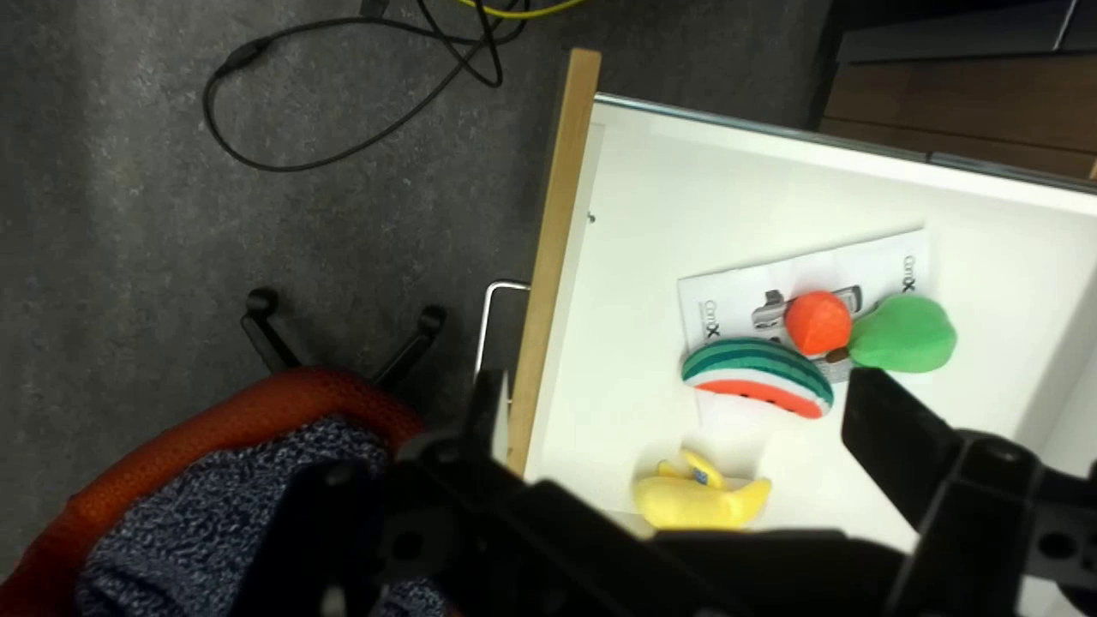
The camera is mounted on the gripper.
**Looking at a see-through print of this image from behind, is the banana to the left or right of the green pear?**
right

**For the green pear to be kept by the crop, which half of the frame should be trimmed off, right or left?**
left

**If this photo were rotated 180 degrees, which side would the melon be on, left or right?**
left

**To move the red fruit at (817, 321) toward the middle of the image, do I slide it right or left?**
left

